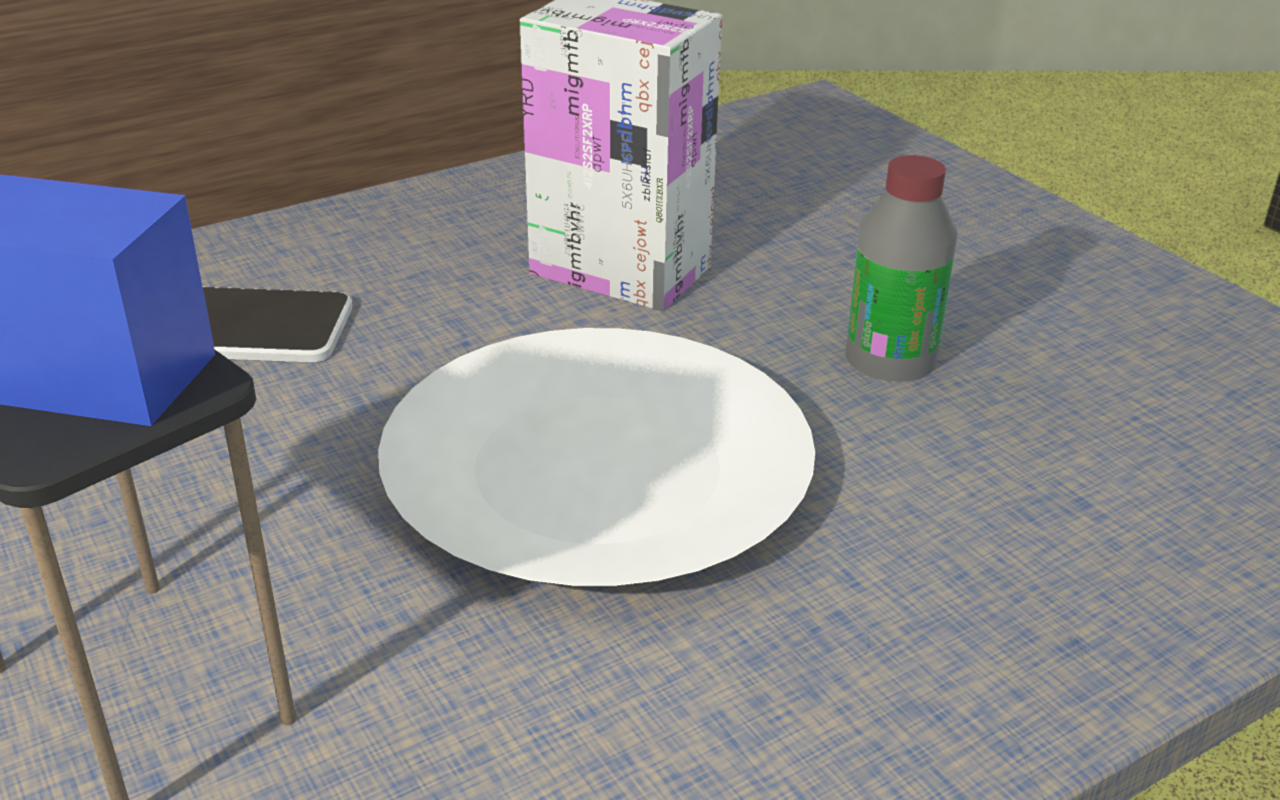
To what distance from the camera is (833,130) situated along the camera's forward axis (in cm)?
105.2

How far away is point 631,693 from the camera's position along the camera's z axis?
56.2cm

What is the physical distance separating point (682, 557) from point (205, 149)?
762 millimetres

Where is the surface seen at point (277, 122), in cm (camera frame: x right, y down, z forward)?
(-32.4, -24.8, 121.4)

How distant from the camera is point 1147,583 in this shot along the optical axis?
2.041 feet

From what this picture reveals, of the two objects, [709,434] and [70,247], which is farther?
[709,434]

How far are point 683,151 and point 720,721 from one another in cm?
35.7

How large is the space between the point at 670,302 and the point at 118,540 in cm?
34.6

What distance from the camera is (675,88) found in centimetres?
74.7

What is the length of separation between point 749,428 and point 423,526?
0.592 ft

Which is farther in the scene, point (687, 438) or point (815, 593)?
point (687, 438)

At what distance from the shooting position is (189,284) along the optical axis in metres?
0.445

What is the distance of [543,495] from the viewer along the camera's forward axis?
664 mm

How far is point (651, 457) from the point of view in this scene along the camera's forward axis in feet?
2.265

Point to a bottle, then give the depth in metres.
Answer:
[902, 274], 0.721 metres

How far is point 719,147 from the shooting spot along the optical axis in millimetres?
1023

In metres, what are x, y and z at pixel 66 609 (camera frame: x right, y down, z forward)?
(-0.187, 0.068, 0.444)

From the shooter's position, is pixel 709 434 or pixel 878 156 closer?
pixel 709 434
